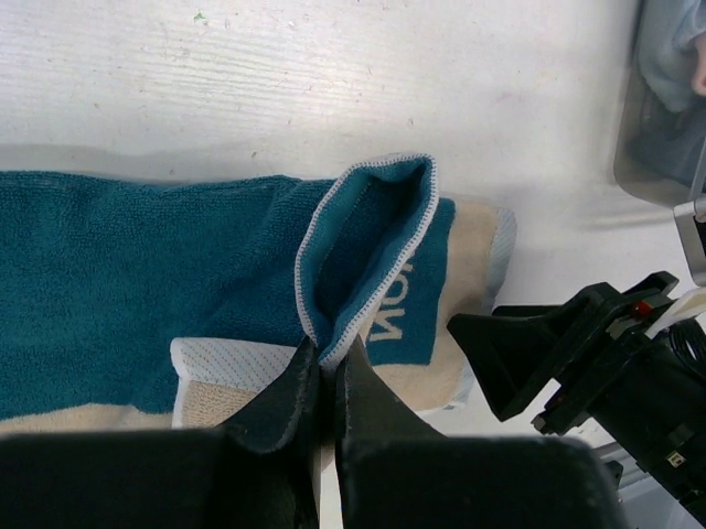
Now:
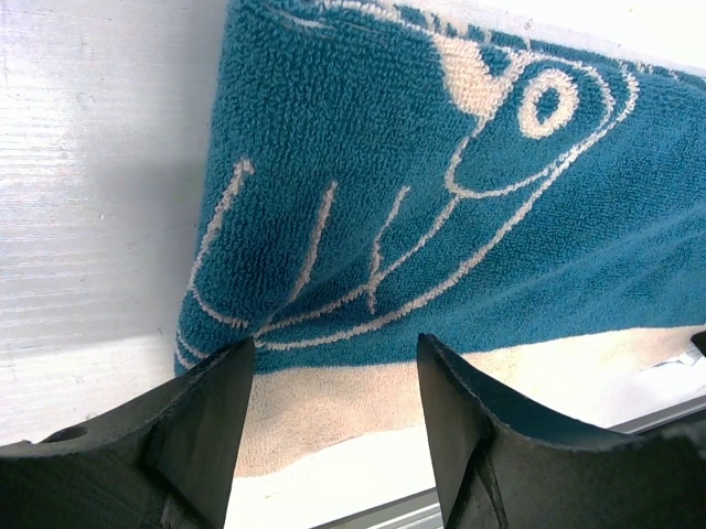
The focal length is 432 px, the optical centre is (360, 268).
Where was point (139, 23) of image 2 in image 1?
out of view
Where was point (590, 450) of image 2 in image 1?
on the gripper
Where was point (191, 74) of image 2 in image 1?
out of view
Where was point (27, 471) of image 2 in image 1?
on the gripper
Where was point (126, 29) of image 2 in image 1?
out of view
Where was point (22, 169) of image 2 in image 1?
out of view
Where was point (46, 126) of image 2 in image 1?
out of view
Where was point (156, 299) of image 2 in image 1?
out of view
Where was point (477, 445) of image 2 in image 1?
on the gripper
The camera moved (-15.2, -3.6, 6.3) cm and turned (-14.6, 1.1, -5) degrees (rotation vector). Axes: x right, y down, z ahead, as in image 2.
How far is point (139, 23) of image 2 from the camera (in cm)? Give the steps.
In image 1: out of view, so can't triangulate
Depth by eye ≈ 10.1 cm
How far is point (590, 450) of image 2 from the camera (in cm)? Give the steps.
In image 1: it moves with the camera, so can't triangulate
Depth by eye ≈ 4.3 cm
